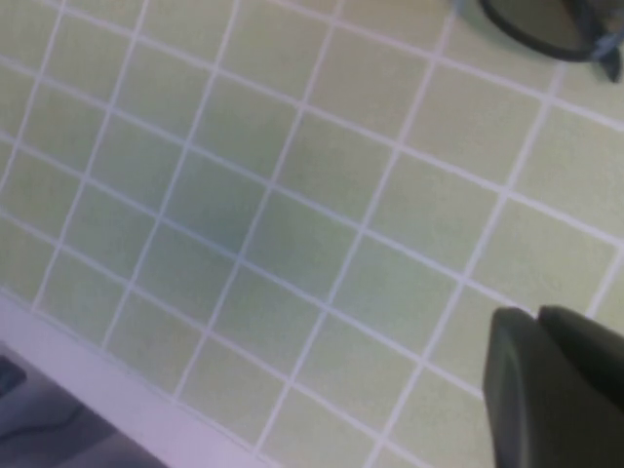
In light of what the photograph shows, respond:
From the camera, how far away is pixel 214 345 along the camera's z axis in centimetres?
31.1

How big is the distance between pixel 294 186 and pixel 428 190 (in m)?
0.066

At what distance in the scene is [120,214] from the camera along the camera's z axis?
0.329 meters

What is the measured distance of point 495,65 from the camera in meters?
0.269

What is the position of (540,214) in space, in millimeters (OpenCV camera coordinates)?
(102, -14, 262)

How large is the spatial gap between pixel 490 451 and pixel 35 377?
251 mm

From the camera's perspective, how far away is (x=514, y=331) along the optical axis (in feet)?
0.337

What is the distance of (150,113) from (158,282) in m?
0.092

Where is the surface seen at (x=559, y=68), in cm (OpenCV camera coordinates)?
(10.9, -7.8, 26.1)

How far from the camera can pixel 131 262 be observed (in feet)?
1.071

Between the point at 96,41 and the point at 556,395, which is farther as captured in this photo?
the point at 96,41

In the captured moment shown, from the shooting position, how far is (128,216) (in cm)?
32.7

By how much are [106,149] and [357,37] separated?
0.150 metres

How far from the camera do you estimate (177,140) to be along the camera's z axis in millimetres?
318

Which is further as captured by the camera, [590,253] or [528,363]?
[590,253]

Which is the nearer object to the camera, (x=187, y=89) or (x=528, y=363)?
(x=528, y=363)

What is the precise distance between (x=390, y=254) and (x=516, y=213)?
0.059 m

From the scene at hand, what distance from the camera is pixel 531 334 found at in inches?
3.93

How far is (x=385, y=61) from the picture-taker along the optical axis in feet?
0.934

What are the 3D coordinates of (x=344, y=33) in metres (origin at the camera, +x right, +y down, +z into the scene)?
(0.017, -0.104, 0.290)

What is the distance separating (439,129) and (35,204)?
9.14 inches
